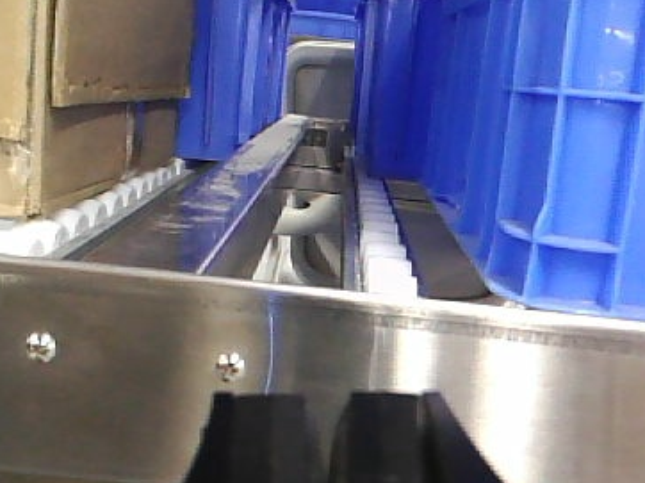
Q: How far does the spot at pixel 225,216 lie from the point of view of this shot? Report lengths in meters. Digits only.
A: 0.431
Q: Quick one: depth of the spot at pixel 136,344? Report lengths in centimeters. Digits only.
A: 27.1
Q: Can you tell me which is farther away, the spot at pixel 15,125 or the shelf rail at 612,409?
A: spot at pixel 15,125
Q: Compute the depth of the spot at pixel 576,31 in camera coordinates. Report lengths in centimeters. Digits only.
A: 32.8
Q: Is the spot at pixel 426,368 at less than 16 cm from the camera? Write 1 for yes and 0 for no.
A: 0
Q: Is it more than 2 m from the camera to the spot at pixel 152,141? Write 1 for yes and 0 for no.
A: 0
